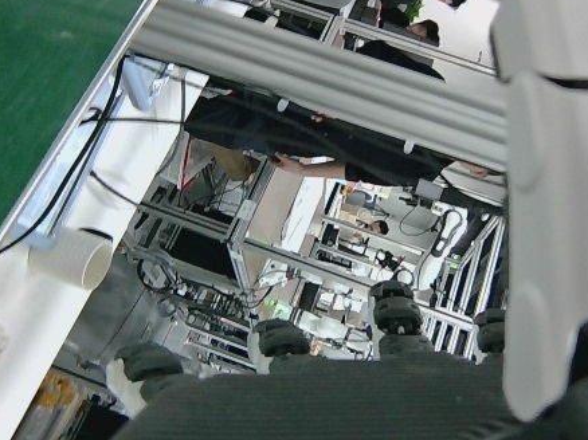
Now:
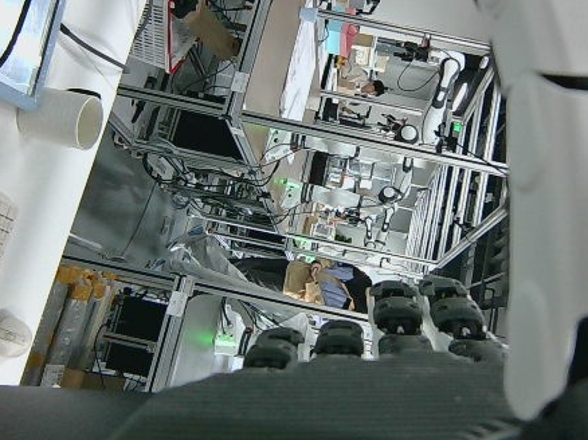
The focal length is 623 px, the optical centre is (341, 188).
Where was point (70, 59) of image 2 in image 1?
[91, 199]
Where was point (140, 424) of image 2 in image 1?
on the gripper
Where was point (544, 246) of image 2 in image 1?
on the gripper
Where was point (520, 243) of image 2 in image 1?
on the gripper
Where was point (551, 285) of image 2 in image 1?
on the gripper
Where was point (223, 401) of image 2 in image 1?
on the gripper
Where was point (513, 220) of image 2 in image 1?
on the gripper
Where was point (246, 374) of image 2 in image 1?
on the gripper
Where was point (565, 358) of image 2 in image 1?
on the gripper
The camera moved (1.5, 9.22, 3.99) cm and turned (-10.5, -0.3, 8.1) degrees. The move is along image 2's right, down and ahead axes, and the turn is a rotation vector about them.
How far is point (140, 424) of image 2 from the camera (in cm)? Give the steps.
Same point in image 1: it moves with the camera, so can't triangulate
Depth by eye ≈ 10.5 cm
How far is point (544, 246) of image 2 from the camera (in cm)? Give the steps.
Same point in image 1: it moves with the camera, so can't triangulate
Depth by eye ≈ 9.0 cm
